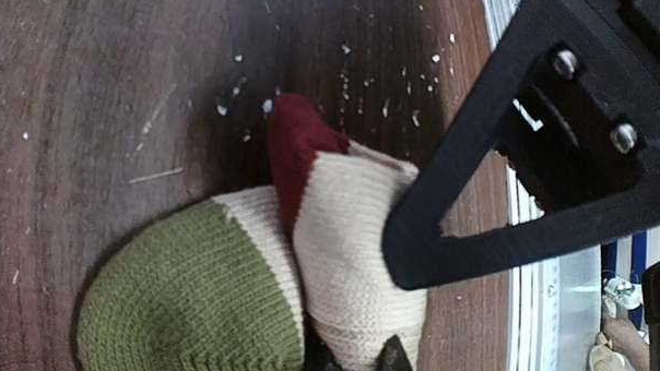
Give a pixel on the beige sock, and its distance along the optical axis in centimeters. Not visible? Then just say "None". column 355, row 249, 8 centimetres
